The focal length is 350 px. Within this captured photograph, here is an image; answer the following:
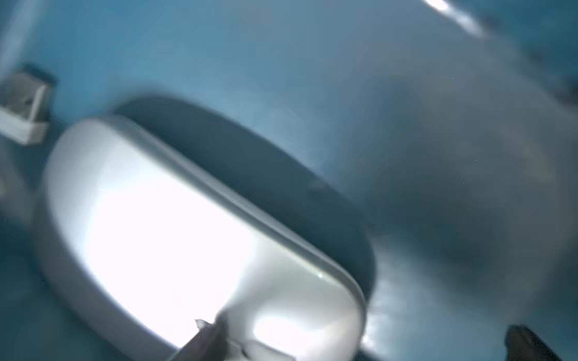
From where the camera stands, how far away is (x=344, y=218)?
0.12m

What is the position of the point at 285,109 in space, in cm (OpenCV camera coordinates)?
(0.0, -2.2, 11.3)

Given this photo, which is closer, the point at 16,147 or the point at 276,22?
the point at 276,22

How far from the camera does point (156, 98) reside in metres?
0.13

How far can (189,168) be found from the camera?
11.4 centimetres

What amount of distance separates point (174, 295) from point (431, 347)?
0.272 feet

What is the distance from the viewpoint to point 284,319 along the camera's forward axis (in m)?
0.10

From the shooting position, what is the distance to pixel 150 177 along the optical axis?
0.358ft

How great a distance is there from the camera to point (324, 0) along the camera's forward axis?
0.10 metres

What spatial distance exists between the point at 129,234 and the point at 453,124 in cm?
9.8

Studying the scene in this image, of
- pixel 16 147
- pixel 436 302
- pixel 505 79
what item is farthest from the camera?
pixel 16 147

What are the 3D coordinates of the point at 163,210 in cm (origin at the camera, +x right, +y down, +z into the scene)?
(-3.3, 0.7, 10.9)

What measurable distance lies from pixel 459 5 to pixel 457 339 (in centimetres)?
10.1

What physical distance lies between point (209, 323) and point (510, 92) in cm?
10.8

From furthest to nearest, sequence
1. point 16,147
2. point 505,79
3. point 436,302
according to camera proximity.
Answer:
point 16,147 > point 436,302 > point 505,79

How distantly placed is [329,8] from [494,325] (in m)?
0.11

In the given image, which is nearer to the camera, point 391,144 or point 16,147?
point 391,144

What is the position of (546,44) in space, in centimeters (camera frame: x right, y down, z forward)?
(6.6, -3.3, 7.6)

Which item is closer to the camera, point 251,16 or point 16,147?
point 251,16

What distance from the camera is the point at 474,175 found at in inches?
3.92

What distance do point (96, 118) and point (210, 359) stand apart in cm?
7.1

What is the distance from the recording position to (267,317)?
0.10m

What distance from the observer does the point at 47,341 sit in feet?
0.42
